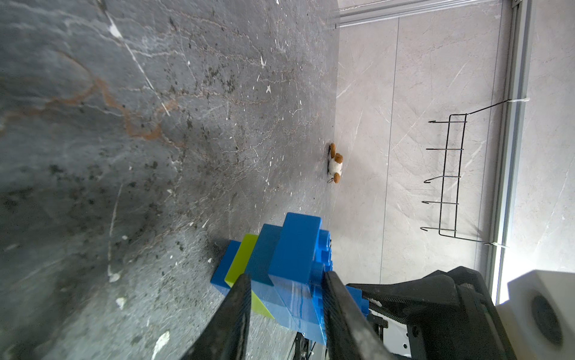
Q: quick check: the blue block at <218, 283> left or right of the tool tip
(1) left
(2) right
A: 1
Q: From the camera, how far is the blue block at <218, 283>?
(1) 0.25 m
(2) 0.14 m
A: 2
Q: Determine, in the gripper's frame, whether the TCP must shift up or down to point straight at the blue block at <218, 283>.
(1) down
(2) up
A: 1
